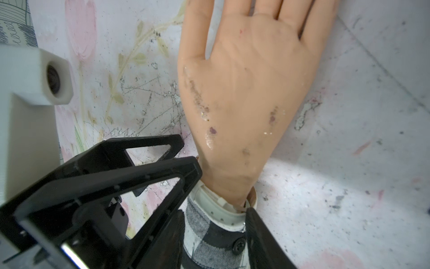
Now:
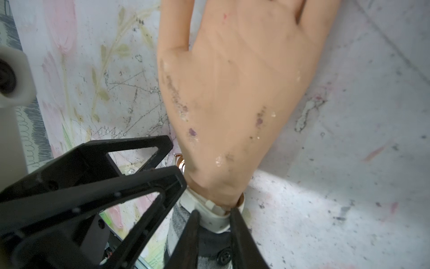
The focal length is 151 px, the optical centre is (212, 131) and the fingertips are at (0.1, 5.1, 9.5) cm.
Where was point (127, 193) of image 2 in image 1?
[155, 176]
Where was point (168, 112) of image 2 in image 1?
[186, 113]
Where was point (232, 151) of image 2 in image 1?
[248, 145]
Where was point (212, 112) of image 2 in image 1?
[231, 112]
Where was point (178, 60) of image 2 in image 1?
[199, 67]
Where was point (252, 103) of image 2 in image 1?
[265, 104]
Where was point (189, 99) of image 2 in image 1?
[211, 101]
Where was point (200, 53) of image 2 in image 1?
[219, 61]
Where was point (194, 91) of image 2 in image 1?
[215, 94]
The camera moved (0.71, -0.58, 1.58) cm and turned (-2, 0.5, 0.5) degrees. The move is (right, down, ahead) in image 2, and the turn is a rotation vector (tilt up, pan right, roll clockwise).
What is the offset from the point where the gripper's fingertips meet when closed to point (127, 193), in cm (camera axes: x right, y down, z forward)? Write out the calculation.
Same point in image 1: (155, 176)
Lens distortion: small
With the camera's turn undone = (155, 176) rotated by (2, -0.5, -0.5) degrees = (154, 171)
Parallax in x = 154 - 127 = 27 px
Pixels from centre = 154 - 212 = -58 px
Depth = (focal length * move right - pixels from centre * move ahead) / parallax = (151 * 0.71 - (-58) * 1.58) / 27 = (107.21 - (-91.64)) / 27 = 198.85 / 27 = 7.4 cm
Right of the camera ~ -4.2 cm
Down from the camera ~ 2.8 cm
Offset = (right, down, depth) - fingertips = (-4.2, 2.8, 7.4) - (0.1, 5.1, 9.5) = (-4.3, -2.3, -2.1) cm
Would closing now pinch that exact spot? no
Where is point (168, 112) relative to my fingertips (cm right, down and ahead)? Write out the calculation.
Same point in image 1: (186, 113)
Lens distortion: small
With the camera's turn undone = (186, 113) rotated by (2, -0.5, -0.5) degrees = (184, 108)
Parallax in x = 184 - 168 = 16 px
Pixels from centre = 184 - 212 = -28 px
Depth = (focal length * move right - pixels from centre * move ahead) / parallax = (151 * 0.71 - (-28) * 1.58) / 16 = (107.21 - (-44.24)) / 16 = 151.45 / 16 = 9.5 cm
Right of the camera = (x - centre x) * depth / focal length = (168 - 212) * 9.5 / 151 = -2.8 cm
Down from the camera = (y - centre y) * depth / focal length = (112 - 131) * 9.5 / 151 = -1.2 cm
Offset = (right, down, depth) - fingertips = (-2.8, -1.2, 9.5) - (0.1, 5.1, 9.5) = (-2.9, -6.3, 0.0) cm
Would closing now pinch that exact spot? no
